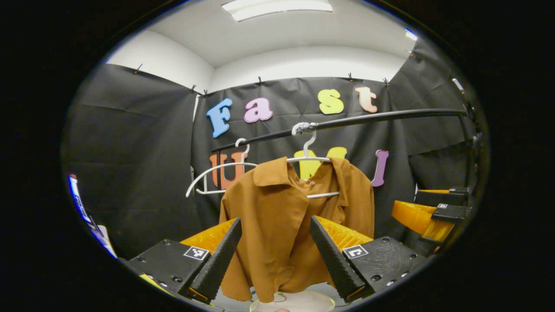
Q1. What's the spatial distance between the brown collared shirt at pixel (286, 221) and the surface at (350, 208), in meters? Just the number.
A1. 0.150

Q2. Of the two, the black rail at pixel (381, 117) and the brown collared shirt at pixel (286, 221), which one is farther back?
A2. brown collared shirt

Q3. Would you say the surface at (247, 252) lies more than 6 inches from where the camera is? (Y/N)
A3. Y

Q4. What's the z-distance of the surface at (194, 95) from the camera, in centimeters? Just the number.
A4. 100.5

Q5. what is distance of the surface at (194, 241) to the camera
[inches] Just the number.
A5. 3.0

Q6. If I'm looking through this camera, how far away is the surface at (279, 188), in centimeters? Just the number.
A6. 26.8

